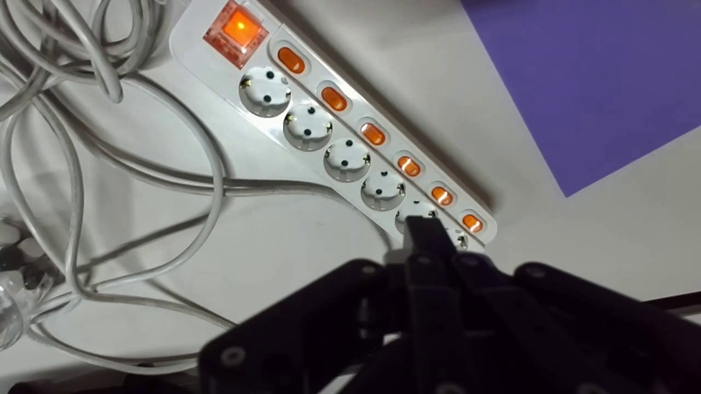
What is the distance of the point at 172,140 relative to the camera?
0.363 meters

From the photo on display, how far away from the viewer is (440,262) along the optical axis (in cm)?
12.8

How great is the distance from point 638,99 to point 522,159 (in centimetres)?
10.6

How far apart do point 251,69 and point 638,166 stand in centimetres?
36.4

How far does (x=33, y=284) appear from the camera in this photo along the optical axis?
1.309 ft

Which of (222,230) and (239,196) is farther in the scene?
(222,230)

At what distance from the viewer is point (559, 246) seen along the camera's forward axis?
426mm

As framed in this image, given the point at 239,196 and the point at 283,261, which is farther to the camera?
the point at 283,261

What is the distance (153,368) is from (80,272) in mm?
151

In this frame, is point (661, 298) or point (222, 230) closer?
point (222, 230)

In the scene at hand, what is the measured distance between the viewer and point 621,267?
0.443 m

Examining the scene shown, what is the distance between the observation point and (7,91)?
0.335 metres

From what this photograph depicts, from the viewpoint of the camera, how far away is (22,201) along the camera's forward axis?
1.186 feet

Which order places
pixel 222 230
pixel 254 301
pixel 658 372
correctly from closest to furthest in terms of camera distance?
pixel 658 372 < pixel 222 230 < pixel 254 301

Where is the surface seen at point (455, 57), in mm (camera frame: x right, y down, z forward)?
(84, -117, 331)

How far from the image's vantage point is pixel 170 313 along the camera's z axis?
0.465m

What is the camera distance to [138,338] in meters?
0.485

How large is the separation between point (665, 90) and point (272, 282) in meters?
0.415

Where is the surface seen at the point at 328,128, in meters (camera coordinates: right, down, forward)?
(-0.020, -0.059, 0.333)

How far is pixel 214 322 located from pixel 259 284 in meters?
0.076

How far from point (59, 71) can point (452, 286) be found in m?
0.347

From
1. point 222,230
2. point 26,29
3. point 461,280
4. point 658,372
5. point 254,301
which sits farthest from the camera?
point 254,301

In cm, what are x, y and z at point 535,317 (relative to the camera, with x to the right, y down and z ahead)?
(4.2, 2.8, 9.3)
